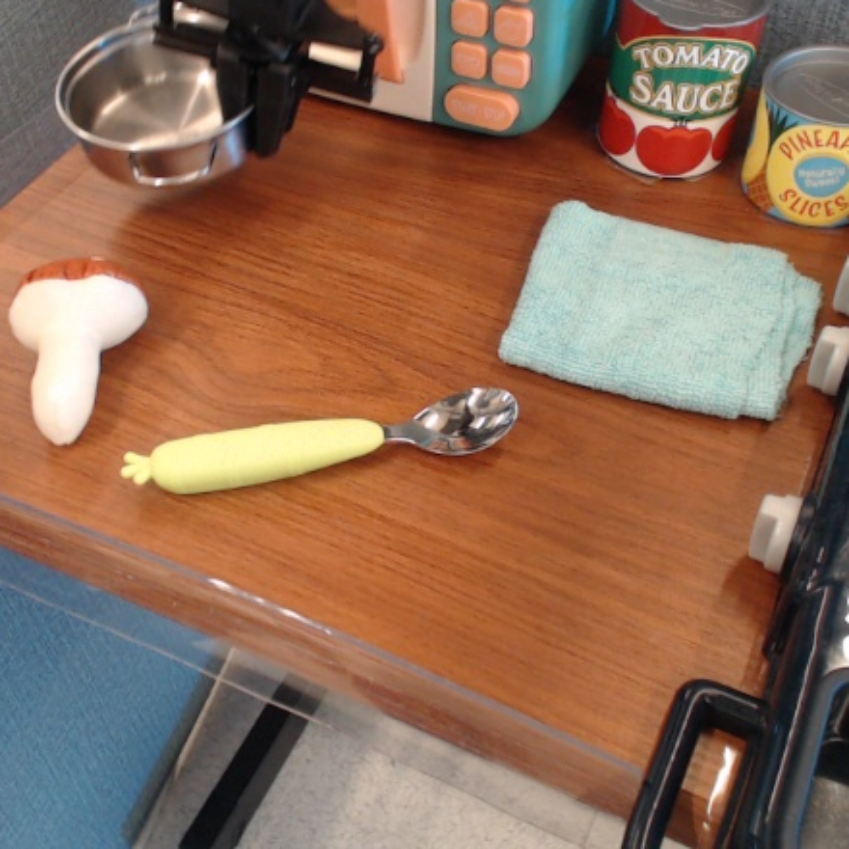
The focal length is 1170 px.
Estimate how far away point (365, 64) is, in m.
0.501
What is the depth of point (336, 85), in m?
0.509
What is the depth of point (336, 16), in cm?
50.4
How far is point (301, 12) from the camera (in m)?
0.497
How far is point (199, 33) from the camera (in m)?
0.512
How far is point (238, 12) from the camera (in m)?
0.489
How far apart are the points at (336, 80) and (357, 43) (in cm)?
2.1
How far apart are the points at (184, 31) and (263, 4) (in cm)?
4.7
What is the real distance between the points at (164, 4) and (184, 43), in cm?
1.8
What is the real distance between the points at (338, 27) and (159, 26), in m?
0.080
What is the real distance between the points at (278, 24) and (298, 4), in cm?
1.1
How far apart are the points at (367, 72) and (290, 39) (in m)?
0.036
